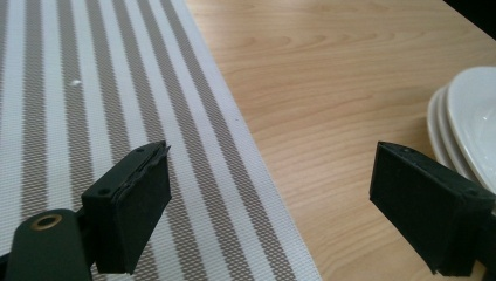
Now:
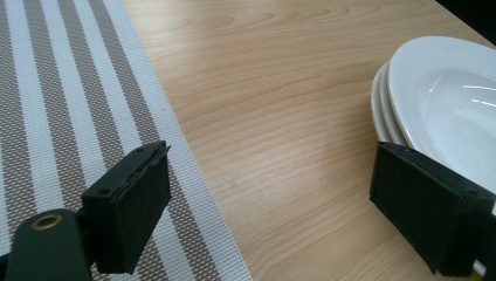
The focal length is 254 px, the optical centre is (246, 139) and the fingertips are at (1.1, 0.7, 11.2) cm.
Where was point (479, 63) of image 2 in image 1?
out of view
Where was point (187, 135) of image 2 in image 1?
[257, 143]
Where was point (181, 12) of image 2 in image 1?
[244, 31]
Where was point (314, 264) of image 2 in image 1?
[374, 270]
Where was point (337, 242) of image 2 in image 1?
[394, 253]
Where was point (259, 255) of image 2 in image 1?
[325, 257]
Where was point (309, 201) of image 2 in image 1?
[367, 213]
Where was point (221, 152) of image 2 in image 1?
[288, 162]
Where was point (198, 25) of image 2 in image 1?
[260, 44]
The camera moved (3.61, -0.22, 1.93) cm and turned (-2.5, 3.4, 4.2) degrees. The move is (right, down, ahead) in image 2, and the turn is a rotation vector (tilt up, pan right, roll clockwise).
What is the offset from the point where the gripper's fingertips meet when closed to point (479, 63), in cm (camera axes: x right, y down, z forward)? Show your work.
Match in image 1: out of view, so can't triangulate
Depth by eye ≈ 21.2 cm
Right of the camera ≈ 19.6 cm
Down from the camera ≈ -6.4 cm
From the fingertips = (right, down, depth) − fingertips = (19.6, -6.4, 21.2) − (1.1, 0.7, 11.2) = (18.5, -7.1, 10.0) cm
Would closing now pinch that exact spot? no
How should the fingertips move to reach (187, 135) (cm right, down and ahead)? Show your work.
Match in image 1: (257, 143)
Lens distortion: small
With the camera's turn undone = (257, 143) rotated by (2.5, -3.4, -4.2) degrees = (242, 132)
Shift in x = 242 − 187 = 55 px
Pixels from centre = 242 − 246 = -4 px
Depth = (focal length × move right − pixels from centre × move ahead) ÷ shift = (254 × 3.61 − (-4) × 1.93) ÷ 55 = (916.94 − (-7.72)) ÷ 55 = 924.66 ÷ 55 = 16.8 cm
Right of the camera = (x − centre x) × depth ÷ focal length = (187 − 246) × 16.8 ÷ 254 = -3.9 cm
Down from the camera = (y − centre y) × depth ÷ focal length = (135 − 139) × 16.8 ÷ 254 = -0.3 cm
From the fingertips = (right, down, depth) − fingertips = (-3.9, -0.3, 16.8) − (1.1, 0.7, 11.2) = (-5.0, -1.0, 5.6) cm
Would closing now pinch that exact spot? no
